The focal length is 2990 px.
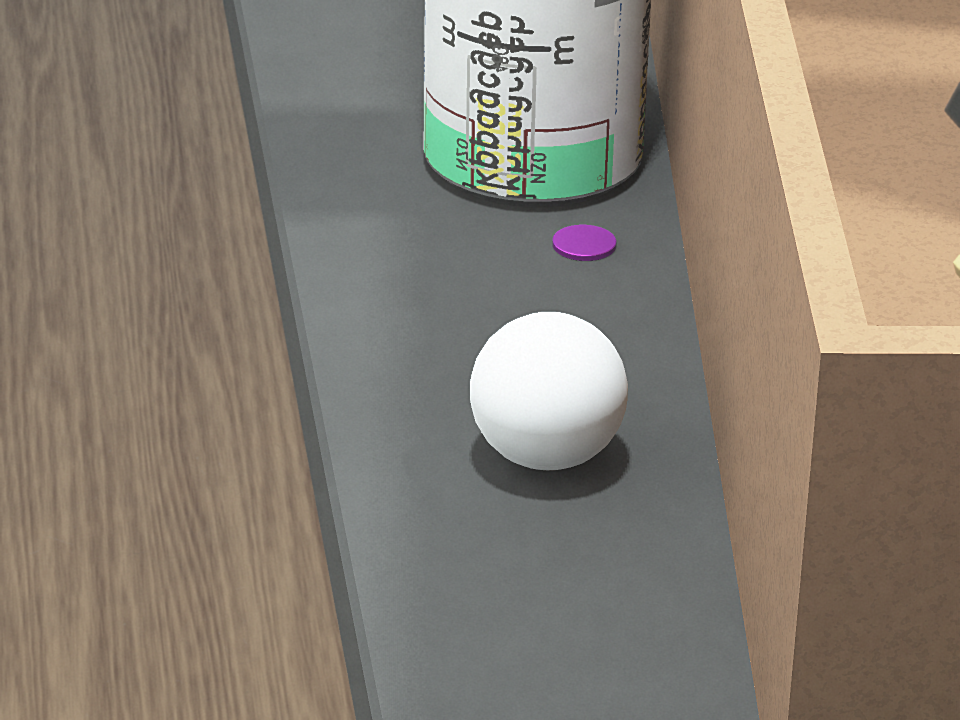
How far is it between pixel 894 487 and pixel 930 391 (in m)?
0.02

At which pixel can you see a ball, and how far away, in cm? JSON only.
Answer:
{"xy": [548, 391], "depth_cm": 73.2}

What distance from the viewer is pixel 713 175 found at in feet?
2.55

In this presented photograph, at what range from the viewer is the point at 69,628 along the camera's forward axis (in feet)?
7.27

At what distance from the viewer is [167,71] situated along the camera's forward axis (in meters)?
3.02

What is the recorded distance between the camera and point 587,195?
87.4cm

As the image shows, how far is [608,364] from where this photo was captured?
74.0cm

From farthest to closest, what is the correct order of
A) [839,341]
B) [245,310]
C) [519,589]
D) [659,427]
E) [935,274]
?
[245,310]
[935,274]
[659,427]
[519,589]
[839,341]

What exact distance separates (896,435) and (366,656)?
6.27 inches

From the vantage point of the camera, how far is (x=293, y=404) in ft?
8.16

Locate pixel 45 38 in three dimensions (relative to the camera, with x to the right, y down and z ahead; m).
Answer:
(-0.449, -0.332, 3.082)

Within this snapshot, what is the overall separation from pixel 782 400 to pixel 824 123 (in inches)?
11.81

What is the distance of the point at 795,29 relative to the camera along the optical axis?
977 millimetres

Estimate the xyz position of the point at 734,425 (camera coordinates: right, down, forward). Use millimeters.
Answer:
(62, 16, 725)

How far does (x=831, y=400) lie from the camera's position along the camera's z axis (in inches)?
22.91

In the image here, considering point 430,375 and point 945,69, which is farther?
point 945,69

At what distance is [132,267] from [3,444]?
0.30m

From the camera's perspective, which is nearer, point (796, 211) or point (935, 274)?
point (796, 211)
